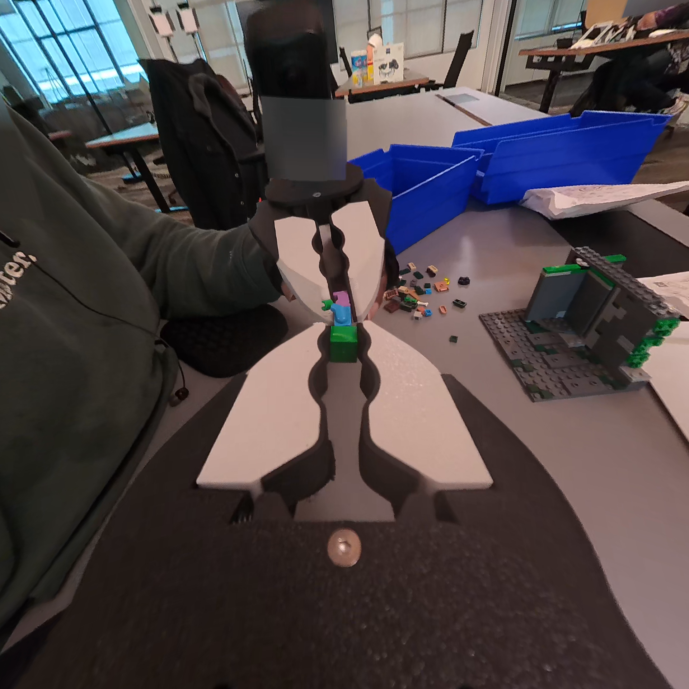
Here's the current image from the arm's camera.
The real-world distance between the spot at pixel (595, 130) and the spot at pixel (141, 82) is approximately 6558 mm.
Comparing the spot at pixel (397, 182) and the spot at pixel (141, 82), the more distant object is the spot at pixel (141, 82).
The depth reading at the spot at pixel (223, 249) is 358 mm.
